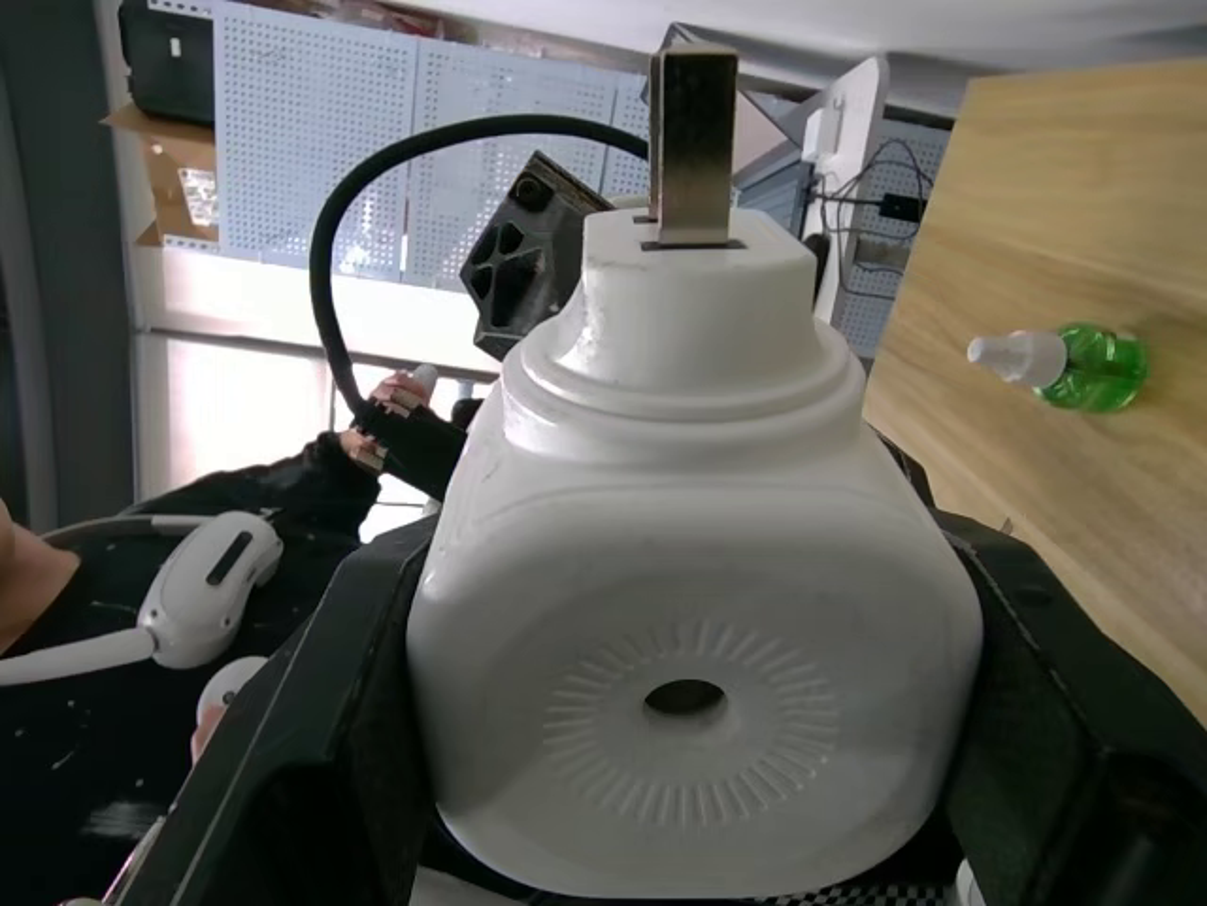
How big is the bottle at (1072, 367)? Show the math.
Physical size: about 8.4 cm
Opposite edges: (987, 367), (1147, 367)
Apparent size = 1147 - 987 = 160 px
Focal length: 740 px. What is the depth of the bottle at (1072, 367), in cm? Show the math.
Distance = focal length * physical size / apparent size = 740 * 8.4 / 160 = 38.9 cm
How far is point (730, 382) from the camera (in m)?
0.07
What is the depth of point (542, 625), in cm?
6.6
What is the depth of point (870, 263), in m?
0.89
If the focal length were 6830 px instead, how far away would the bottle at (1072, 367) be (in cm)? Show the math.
Distance = focal length * physical size / apparent size = 6830 * 8.4 / 160 = 358.6 cm
